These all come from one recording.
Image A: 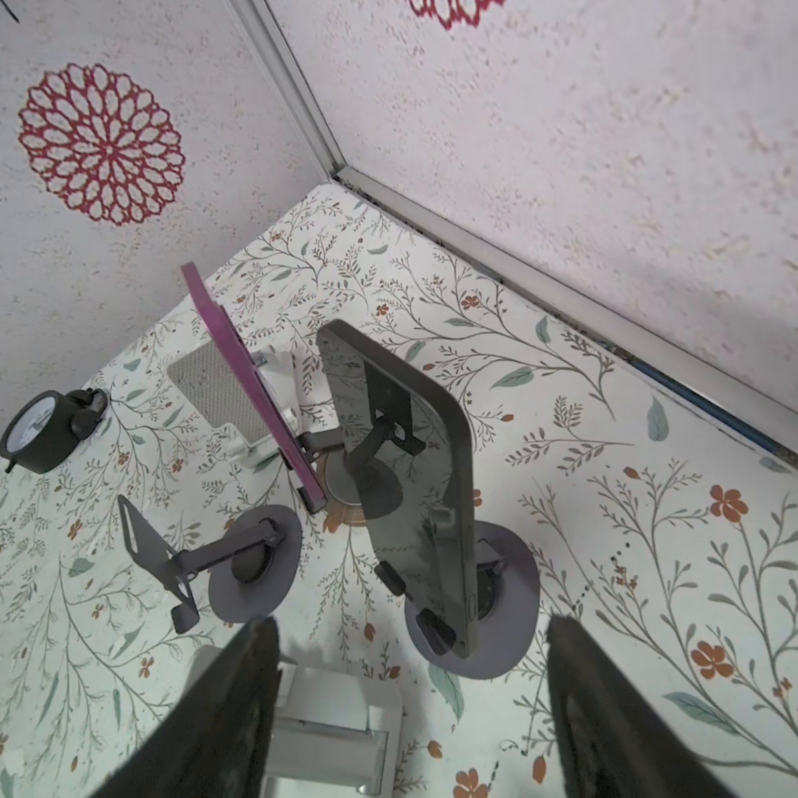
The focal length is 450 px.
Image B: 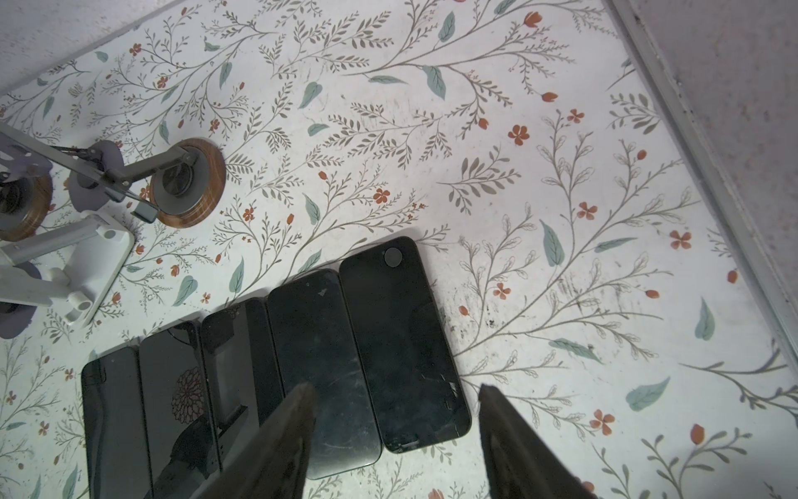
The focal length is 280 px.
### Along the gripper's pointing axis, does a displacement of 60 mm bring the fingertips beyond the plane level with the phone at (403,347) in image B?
No.

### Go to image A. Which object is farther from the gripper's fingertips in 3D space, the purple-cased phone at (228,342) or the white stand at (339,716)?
The white stand.

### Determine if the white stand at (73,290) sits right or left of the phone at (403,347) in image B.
Left.

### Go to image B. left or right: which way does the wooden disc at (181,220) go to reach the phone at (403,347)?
Right.

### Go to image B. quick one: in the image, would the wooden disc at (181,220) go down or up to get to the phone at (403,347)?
Down.

